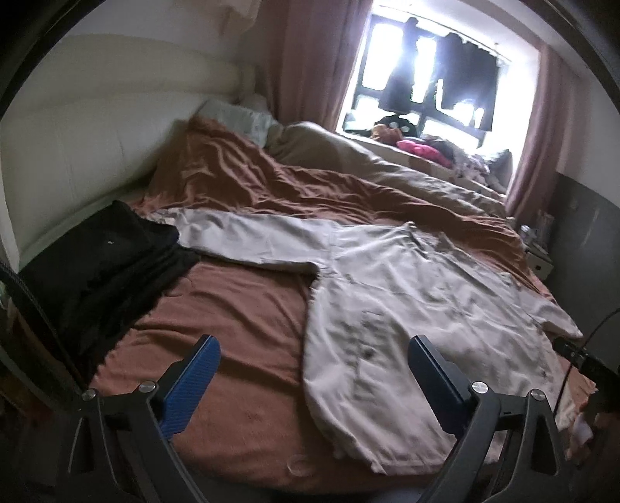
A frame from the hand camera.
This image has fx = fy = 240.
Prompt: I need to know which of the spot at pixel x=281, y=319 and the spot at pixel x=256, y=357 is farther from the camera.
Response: the spot at pixel x=281, y=319

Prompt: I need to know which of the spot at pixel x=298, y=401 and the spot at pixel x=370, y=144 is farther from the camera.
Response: the spot at pixel x=370, y=144

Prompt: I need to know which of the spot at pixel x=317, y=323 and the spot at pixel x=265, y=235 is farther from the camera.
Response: the spot at pixel x=265, y=235

